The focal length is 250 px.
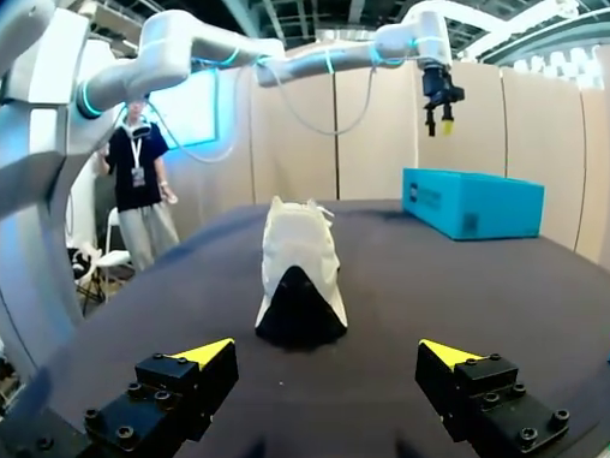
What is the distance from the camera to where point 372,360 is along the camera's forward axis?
19.1 centimetres

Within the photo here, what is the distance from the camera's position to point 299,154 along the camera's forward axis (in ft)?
6.001

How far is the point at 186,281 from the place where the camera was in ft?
1.208

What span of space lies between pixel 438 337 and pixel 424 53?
65.2 centimetres

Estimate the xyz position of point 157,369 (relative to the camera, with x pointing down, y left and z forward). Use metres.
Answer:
(0.050, 0.056, 0.072)

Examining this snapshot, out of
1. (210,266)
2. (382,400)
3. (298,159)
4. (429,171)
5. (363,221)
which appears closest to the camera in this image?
(382,400)

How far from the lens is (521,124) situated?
1.375 meters

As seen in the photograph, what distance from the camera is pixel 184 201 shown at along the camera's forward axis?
209.6cm

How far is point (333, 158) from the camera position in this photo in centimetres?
172.6

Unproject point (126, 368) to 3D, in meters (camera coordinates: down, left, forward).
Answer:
(0.131, 0.184, 0.177)

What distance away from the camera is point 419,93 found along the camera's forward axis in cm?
175.4

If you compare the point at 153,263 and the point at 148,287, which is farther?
the point at 153,263

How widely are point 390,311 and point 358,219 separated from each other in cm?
45.7

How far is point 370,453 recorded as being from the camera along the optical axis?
105 mm

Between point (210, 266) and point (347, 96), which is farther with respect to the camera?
point (347, 96)

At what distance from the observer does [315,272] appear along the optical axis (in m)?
0.213

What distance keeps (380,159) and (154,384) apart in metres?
1.914

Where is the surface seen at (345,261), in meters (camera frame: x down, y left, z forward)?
(0.053, -0.066, 0.410)

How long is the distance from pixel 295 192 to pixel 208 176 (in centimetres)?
80.8

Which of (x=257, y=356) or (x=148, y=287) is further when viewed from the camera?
(x=148, y=287)

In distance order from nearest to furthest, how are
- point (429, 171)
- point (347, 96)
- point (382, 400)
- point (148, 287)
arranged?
point (382, 400)
point (148, 287)
point (429, 171)
point (347, 96)

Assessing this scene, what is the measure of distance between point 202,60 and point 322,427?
748 mm

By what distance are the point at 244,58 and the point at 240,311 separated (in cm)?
68.2
